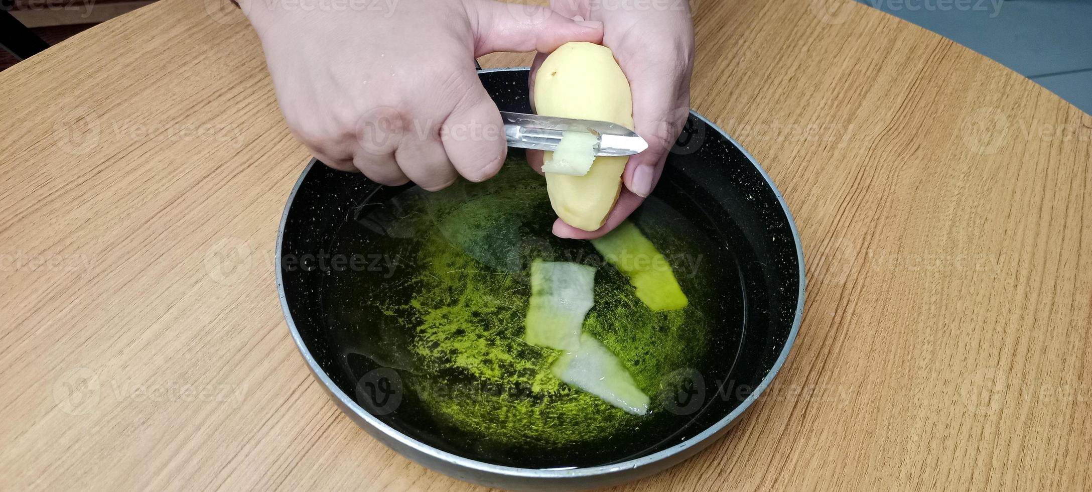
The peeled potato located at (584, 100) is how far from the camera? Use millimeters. Its depth is about 361 mm.
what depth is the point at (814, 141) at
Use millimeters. Roughly 463 mm from the viewpoint.
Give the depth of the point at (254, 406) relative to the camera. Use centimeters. 34.7 cm.
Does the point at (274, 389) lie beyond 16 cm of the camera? yes
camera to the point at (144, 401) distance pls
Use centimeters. That's 34.4 cm.
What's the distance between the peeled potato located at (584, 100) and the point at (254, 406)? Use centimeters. Close to 20.6 cm.
